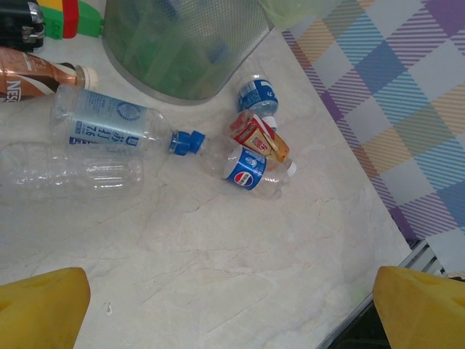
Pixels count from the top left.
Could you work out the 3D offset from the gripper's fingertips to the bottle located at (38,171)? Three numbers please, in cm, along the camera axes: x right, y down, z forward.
(-17.4, -3.9, 16.5)
